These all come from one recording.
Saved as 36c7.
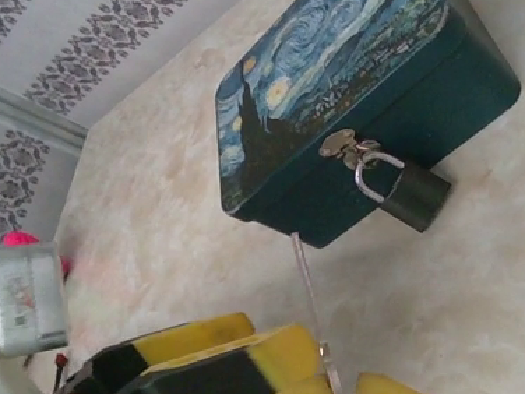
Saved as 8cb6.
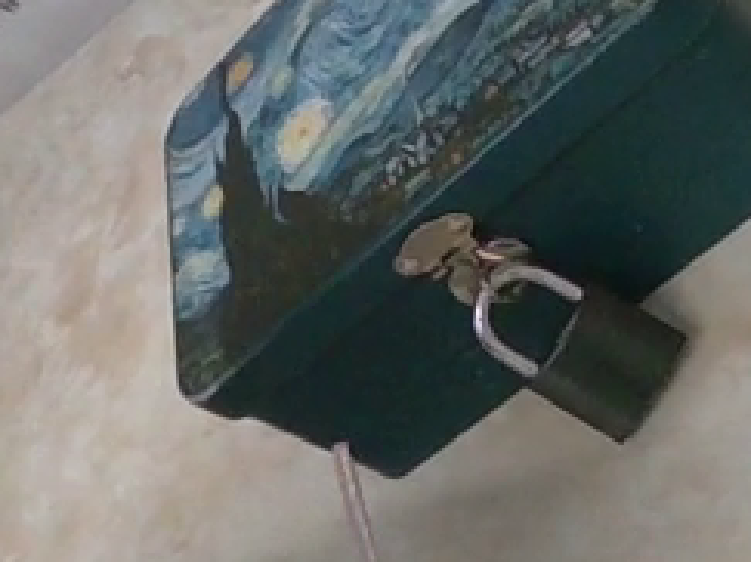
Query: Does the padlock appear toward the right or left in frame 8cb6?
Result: Right.
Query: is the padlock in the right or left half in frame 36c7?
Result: Right.
